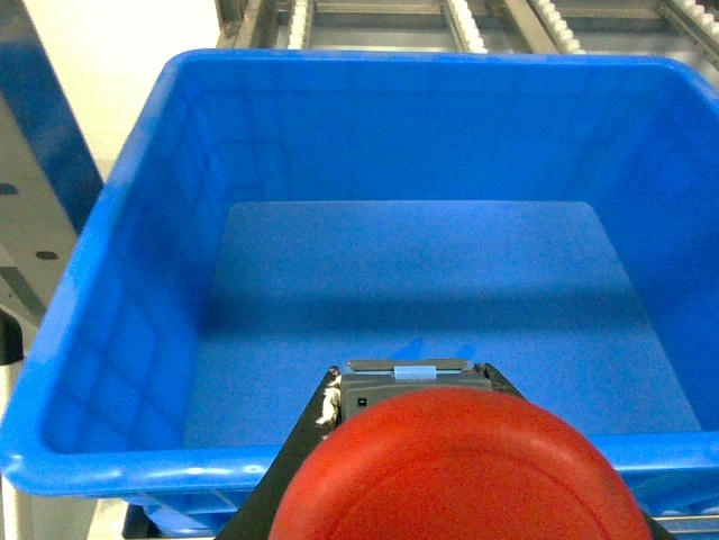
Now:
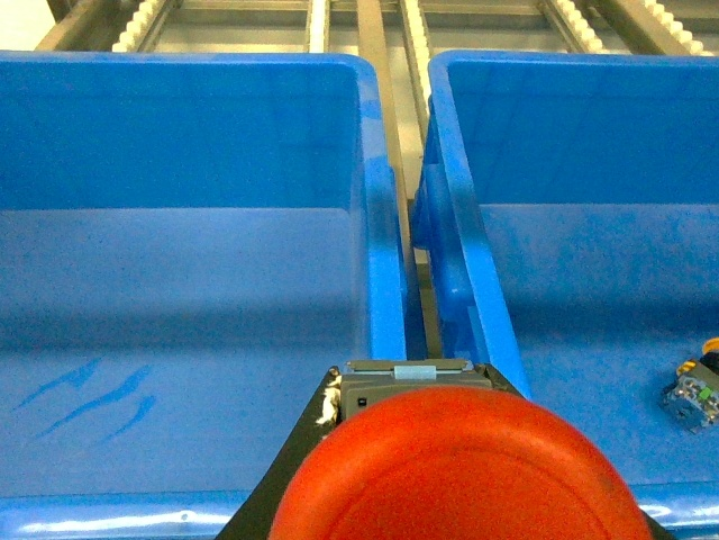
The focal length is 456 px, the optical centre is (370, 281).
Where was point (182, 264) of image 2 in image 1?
[459, 251]
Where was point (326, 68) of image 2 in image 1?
[644, 69]
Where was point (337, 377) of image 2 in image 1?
on the gripper
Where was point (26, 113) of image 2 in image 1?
[354, 108]
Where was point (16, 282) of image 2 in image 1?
[313, 269]
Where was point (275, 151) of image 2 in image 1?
[556, 146]
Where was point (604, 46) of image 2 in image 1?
out of view
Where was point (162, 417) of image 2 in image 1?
hidden
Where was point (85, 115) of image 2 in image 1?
[407, 110]
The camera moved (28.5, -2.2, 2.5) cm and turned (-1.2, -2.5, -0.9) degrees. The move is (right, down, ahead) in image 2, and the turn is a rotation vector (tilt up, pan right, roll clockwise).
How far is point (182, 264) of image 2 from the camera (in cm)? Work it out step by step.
In image 1: (459, 251)
Lens distortion: small
With the camera's turn undone = (459, 251) rotated by (1.2, 2.5, 0.9) degrees = (481, 243)
Parallax in x = 481 - 182 = 299 px
Pixels from centre = 481 - 370 = 111 px
Depth = (focal length × move right - pixels from centre × move ahead) / parallax = (456 × 28.5 - 111 × 2.5) / 299 = (12996 - 277.5) / 299 = 12718.5 / 299 = 42.5 cm
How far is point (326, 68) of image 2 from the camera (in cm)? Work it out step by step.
In image 1: (644, 69)
Lens distortion: small
With the camera's turn undone = (644, 69) rotated by (1.2, 2.5, 0.9) degrees = (678, 56)
Parallax in x = 678 - 326 = 352 px
Pixels from centre = 678 - 370 = 308 px
Depth = (focal length × move right - pixels from centre × move ahead) / parallax = (456 × 28.5 - 308 × 2.5) / 352 = (12996 - 770) / 352 = 12226 / 352 = 34.7 cm
